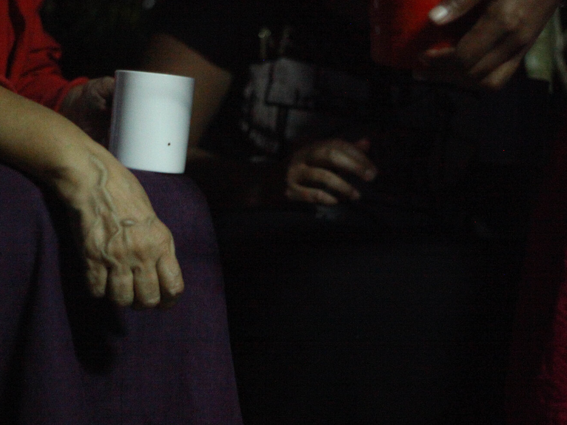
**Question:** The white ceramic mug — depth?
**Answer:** The z-distance from the camera to the white ceramic mug is 4.8 feet.

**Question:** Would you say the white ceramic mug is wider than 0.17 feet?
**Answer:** Yes.

